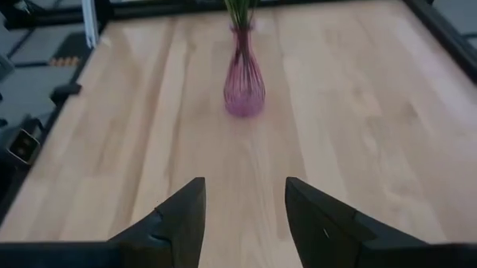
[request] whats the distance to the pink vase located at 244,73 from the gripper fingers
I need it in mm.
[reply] 297
